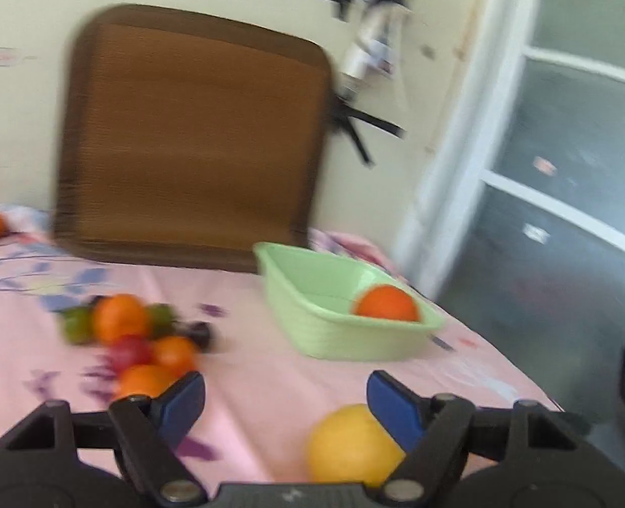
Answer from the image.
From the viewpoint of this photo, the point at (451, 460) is 6.7cm away.
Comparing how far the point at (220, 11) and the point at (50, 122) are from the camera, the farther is the point at (220, 11).
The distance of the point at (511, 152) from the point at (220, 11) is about 53.0cm.
